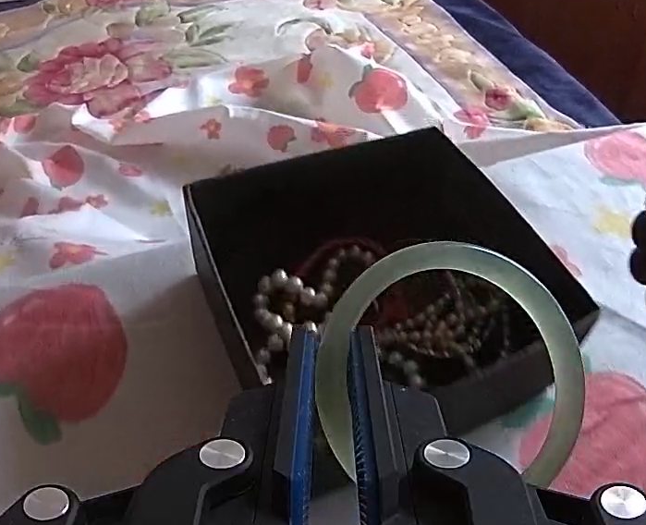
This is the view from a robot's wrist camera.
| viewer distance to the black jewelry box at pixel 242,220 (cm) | 25.4 |
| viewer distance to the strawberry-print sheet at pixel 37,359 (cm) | 23.6 |
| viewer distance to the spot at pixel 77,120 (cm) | 75.4 |
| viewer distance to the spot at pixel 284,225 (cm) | 26.6 |
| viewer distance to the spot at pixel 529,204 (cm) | 32.0 |
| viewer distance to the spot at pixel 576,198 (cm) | 32.6 |
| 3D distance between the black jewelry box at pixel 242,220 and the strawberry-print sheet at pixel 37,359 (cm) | 11.6 |
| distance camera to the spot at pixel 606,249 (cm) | 29.8 |
